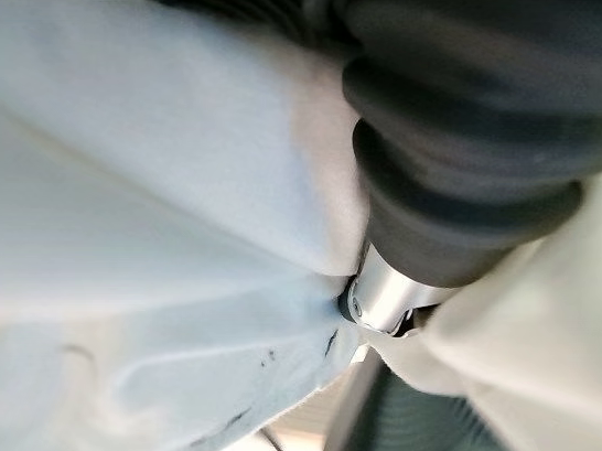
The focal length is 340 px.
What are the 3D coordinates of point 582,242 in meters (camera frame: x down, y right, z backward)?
(0.004, 0.059, -0.075)

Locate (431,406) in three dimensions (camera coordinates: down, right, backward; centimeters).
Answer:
(5.7, 4.1, -10.9)

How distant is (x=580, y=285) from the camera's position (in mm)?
76

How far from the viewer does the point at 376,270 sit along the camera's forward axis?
0.08 metres

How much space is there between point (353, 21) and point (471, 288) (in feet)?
0.19

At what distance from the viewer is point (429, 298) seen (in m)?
0.08

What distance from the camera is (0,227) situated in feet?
0.26

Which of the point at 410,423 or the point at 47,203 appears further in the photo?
the point at 410,423

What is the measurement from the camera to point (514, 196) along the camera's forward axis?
0.219ft

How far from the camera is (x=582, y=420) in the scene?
80 mm

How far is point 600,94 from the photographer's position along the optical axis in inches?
2.18

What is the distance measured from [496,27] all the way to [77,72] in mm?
78

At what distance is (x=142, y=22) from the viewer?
7.4cm

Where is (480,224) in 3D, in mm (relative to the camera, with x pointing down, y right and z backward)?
(0, 34, -68)

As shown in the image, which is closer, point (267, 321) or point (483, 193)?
point (483, 193)

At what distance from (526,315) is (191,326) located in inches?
3.14

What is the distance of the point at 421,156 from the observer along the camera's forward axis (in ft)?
0.21

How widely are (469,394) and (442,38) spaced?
0.267 feet
